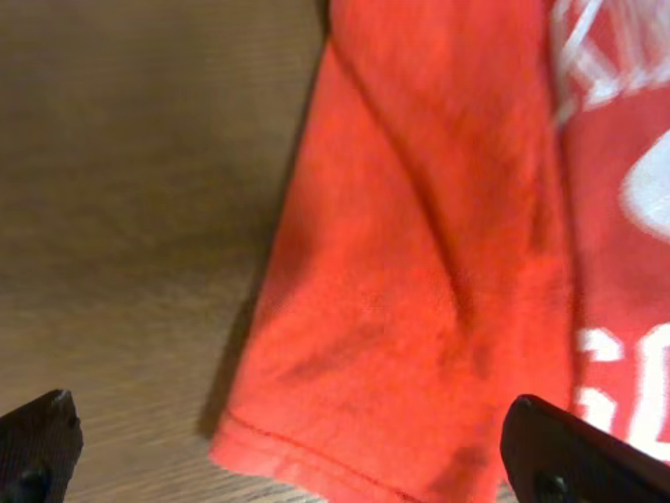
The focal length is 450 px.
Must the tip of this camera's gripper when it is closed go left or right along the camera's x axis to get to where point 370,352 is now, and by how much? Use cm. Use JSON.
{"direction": "right", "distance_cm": 2.2}

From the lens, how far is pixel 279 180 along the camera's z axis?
160 millimetres

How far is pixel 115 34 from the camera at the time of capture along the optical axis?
145mm

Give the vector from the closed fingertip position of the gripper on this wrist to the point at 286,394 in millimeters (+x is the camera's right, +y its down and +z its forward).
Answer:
(-7, 14, 60)

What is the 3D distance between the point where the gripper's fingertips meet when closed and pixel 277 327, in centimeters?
6.2

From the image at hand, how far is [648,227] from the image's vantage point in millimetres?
186

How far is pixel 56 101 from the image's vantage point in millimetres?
138

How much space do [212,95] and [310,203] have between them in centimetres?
5.1

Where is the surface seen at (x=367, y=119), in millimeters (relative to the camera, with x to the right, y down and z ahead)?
(12, -49, 170)

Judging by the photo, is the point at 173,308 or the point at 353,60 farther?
the point at 353,60

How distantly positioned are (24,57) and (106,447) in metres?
0.129

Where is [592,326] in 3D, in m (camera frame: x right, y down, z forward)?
(0.100, 0.029, 0.187)

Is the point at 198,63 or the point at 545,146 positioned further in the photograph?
the point at 545,146

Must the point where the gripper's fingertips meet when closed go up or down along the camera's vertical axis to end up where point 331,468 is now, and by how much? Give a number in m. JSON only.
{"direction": "down", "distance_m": 0.041}

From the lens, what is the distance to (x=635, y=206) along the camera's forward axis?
0.185 m

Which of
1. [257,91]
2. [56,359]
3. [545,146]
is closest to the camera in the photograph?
[56,359]

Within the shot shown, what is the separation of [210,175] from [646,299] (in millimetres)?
173

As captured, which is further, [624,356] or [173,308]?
[624,356]

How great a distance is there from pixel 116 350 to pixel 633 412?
0.650 ft

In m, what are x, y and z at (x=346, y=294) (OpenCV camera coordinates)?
(0.004, 0.015, 0.163)

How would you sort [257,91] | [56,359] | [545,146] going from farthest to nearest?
[545,146], [257,91], [56,359]

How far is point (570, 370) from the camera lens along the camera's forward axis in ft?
0.622

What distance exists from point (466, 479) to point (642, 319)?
0.304 feet

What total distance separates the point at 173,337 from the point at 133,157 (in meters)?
0.062

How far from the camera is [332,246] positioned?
0.534 ft

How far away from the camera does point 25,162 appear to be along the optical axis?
0.135 m

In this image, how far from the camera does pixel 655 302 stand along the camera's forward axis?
18.7 centimetres
